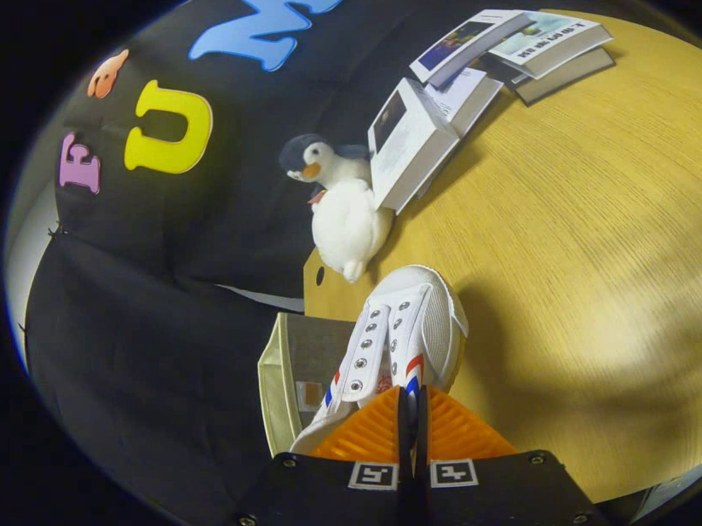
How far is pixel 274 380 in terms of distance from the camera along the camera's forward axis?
446 mm

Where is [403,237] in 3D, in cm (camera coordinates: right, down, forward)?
(8.4, -4.9, 44.7)

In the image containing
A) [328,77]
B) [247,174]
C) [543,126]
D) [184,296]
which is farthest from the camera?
[184,296]

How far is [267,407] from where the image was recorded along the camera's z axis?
1.336 ft

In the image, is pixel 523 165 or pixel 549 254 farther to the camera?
pixel 523 165

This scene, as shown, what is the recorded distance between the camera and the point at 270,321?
110.5 centimetres

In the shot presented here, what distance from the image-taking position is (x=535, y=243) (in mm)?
229

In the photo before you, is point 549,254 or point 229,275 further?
point 229,275

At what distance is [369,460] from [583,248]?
0.24m

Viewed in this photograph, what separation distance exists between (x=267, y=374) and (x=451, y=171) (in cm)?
49.0

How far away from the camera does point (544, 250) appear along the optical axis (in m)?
0.22

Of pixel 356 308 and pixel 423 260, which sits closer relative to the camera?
pixel 423 260

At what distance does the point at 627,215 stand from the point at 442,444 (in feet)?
0.78

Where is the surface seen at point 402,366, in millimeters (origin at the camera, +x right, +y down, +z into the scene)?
(26, 64, 140)

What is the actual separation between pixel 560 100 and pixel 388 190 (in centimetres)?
27.7

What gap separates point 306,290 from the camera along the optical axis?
903mm

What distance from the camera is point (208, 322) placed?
985 millimetres

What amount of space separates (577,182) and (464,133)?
18.6 cm

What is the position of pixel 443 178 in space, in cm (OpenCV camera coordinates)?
(13.2, -14.8, 38.4)

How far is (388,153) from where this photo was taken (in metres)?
0.41

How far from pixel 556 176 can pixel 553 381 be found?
23.2cm

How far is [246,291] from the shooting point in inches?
47.51

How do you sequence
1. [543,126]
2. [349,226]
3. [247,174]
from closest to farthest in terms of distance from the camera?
[543,126]
[349,226]
[247,174]
